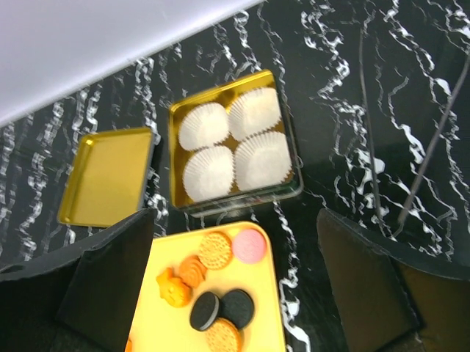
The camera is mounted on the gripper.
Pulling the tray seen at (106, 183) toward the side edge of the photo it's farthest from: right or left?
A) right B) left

A

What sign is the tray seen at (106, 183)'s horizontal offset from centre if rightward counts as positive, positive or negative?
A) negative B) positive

A

